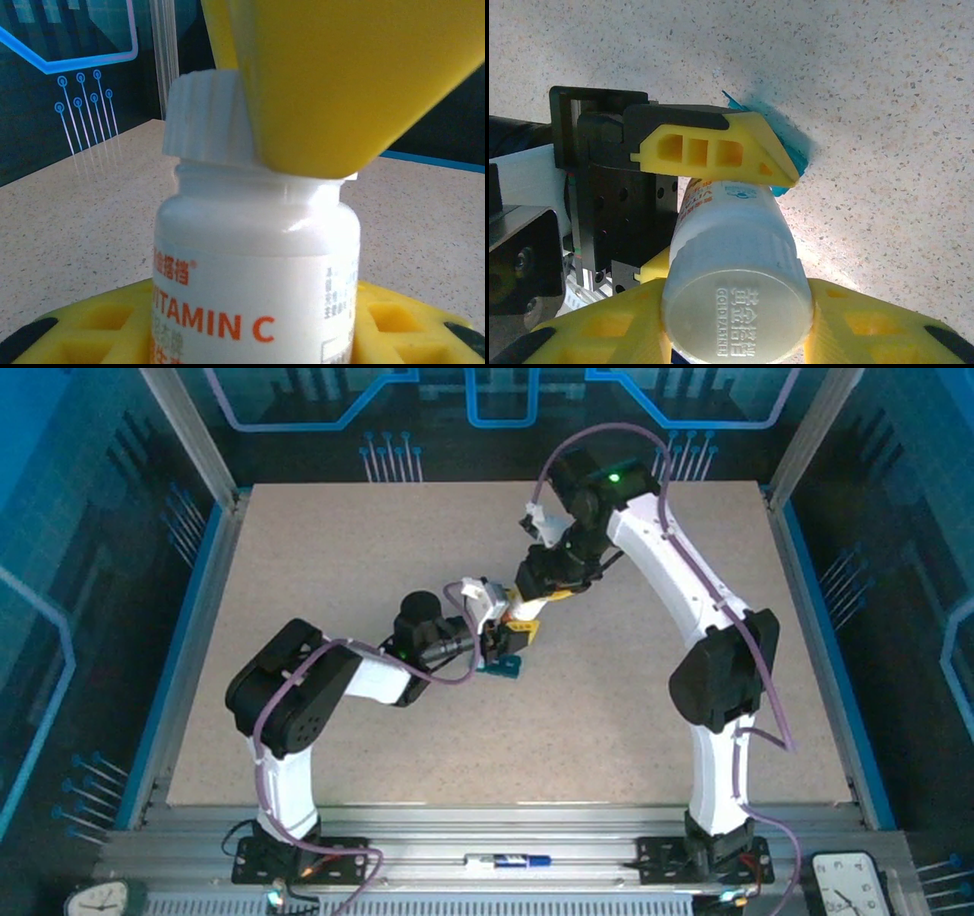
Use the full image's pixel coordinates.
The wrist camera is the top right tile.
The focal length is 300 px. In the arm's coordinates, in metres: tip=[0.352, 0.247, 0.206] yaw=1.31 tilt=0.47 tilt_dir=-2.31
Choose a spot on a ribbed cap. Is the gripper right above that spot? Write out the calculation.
Ribbed cap: at (735, 307)
Going straight down, the gripper lands at: (736, 295)
Gap right in the picture ≈ 0.006 m
Gap up in the picture ≈ 0.008 m (measured in the arm's xy plane; from this camera angle, the point appears below the landing spot)
Picture right, in the arm's axes = (cos(yaw), sin(yaw)) = (cos(1.31), sin(1.31)) = (0.258, 0.966)
Picture up, in the arm's axes = (-sin(yaw), cos(yaw)) = (-0.966, 0.258)
Move = gap right × picture right + gap up × picture up = 0.006 × (0.258, 0.966) + 0.008 × (-0.966, 0.258) = (-0.006, 0.008) m
Goal = tip + move = (0.352, 0.247) + (-0.006, 0.008) = (0.346, 0.255) m
Distance to move = √((-0.006)² + 0.008²) = 0.010 m
Lined up (within 0.02 m)? 0.010 < 0.02, so yes
